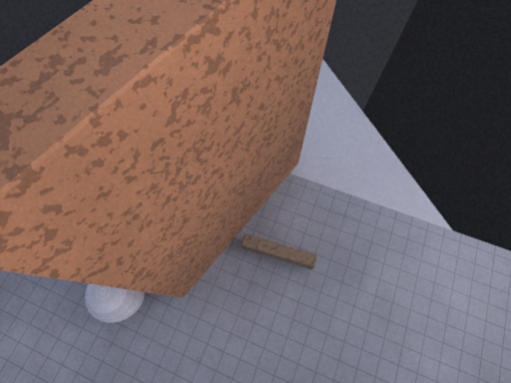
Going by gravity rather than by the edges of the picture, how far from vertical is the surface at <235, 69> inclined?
0°

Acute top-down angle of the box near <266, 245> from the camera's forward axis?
69°

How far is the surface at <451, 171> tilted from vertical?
0°

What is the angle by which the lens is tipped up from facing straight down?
21°

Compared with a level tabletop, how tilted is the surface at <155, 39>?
0°

